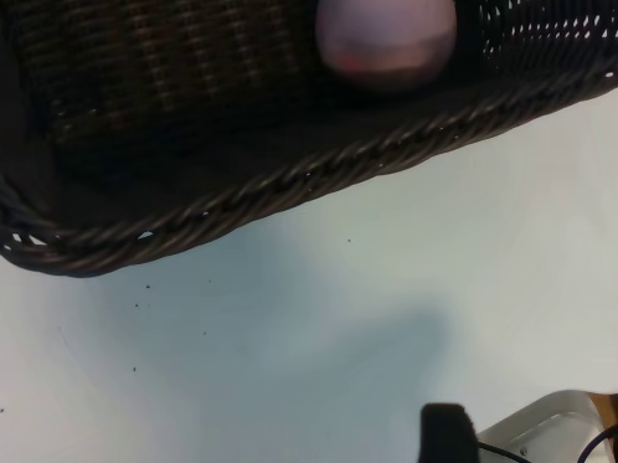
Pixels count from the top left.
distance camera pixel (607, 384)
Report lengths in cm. 40.9 cm, roughly.
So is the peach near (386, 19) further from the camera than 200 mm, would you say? yes
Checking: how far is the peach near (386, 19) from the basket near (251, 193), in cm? I'd say 11.6 cm.
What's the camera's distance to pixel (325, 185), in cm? It's roughly 25.2 cm from the lens.
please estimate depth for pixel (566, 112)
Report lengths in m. Looks like 0.398 m.
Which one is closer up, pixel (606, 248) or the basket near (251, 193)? The basket near (251, 193) is the nearer one.
